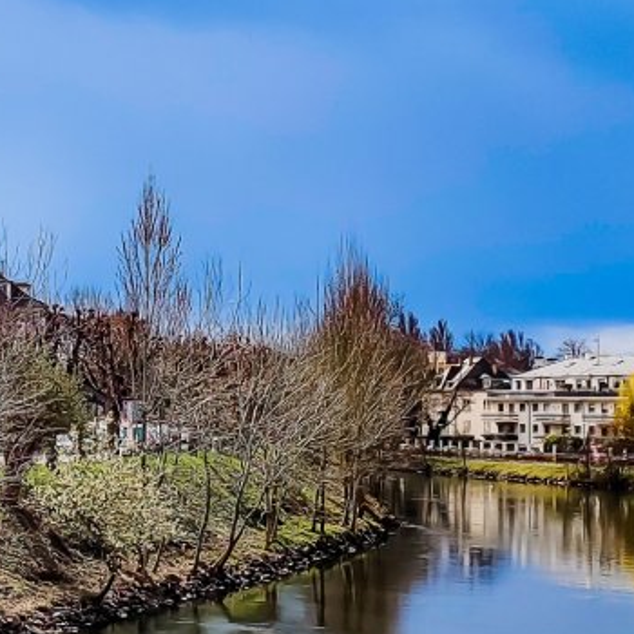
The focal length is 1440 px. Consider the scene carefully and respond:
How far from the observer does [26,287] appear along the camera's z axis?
51846mm

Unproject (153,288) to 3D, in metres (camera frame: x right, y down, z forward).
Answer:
(-6.32, -1.08, 55.15)

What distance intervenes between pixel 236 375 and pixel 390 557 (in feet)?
32.2

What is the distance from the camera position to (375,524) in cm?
6497

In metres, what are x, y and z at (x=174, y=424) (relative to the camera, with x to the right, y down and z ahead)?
(-4.96, 3.77, 49.91)

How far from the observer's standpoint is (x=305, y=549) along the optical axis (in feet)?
171

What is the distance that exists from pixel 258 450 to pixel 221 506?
3.13 meters

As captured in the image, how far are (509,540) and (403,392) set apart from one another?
12.5 meters

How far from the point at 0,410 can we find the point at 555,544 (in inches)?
1333

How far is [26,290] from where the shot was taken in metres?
52.7

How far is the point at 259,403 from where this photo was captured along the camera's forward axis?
4706 cm

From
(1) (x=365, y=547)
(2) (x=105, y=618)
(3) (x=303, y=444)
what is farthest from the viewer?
(1) (x=365, y=547)

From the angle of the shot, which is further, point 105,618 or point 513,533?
point 513,533

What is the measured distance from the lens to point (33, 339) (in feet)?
138

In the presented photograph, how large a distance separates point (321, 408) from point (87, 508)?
14772mm

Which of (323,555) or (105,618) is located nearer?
(105,618)

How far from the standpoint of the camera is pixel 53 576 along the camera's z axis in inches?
1482

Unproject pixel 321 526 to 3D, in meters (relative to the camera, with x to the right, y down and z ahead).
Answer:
(0.16, 8.19, 56.23)

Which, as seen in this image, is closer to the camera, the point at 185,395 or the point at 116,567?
the point at 116,567

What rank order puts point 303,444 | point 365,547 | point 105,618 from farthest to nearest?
point 365,547, point 303,444, point 105,618

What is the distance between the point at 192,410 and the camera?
4818 cm

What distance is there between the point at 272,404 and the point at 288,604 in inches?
325

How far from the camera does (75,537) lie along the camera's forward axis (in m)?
40.5
